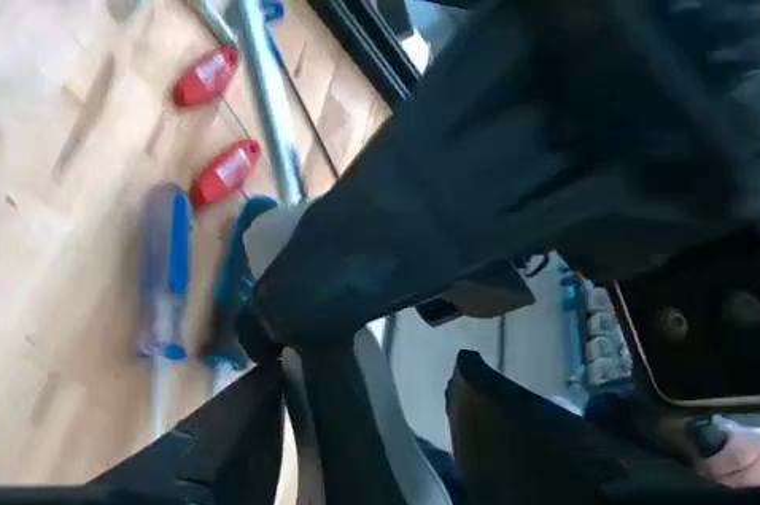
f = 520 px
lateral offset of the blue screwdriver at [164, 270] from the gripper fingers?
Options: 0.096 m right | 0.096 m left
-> 0.096 m left
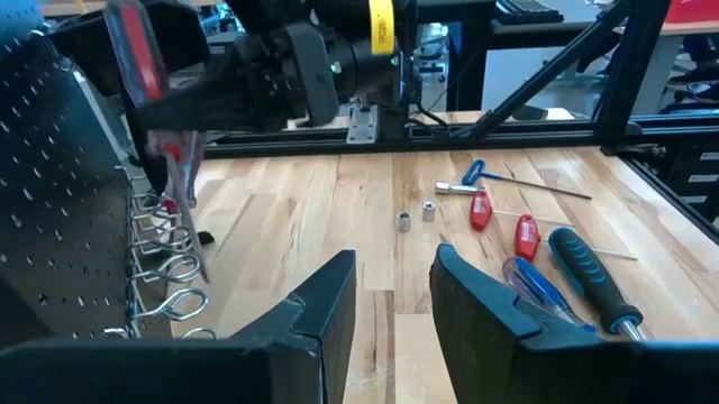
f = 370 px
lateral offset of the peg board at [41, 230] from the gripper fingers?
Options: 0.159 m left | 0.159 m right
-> 0.159 m left
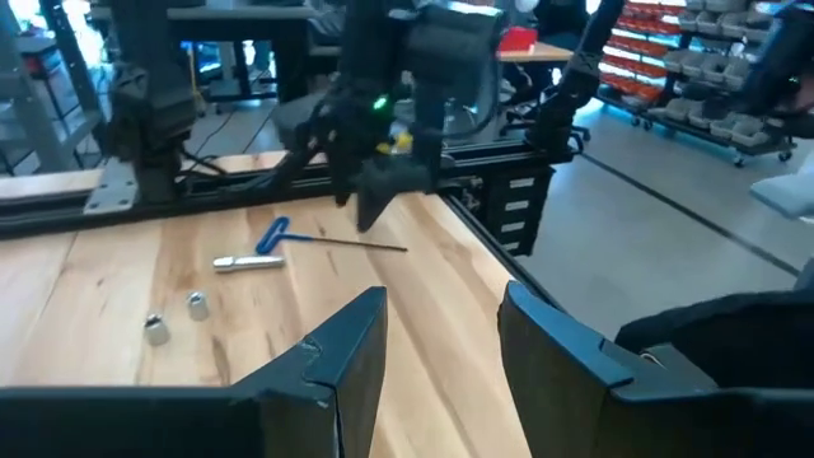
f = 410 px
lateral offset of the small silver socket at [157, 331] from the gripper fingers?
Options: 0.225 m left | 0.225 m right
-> 0.225 m left
